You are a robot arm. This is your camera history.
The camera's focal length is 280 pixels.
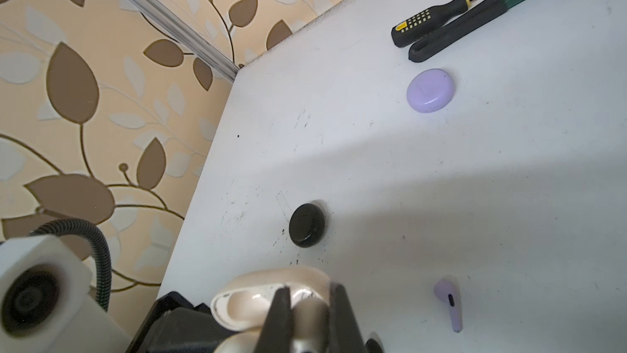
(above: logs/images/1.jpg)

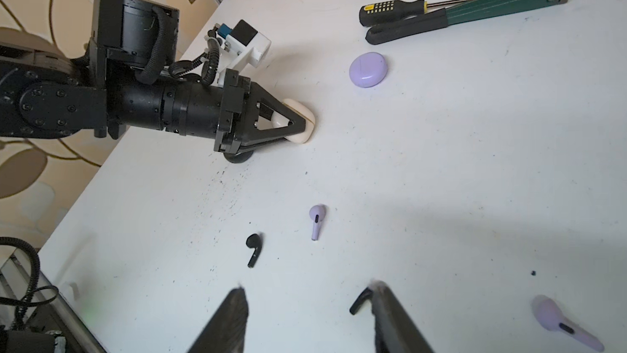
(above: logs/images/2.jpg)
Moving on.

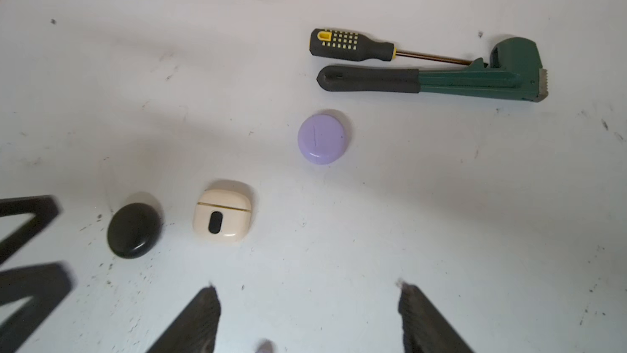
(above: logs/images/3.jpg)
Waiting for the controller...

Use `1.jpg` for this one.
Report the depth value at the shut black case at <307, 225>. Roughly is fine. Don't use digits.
thirty-three centimetres

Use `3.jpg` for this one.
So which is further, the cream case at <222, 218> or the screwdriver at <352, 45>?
the screwdriver

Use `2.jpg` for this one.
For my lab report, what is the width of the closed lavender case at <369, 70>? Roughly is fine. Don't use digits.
five centimetres

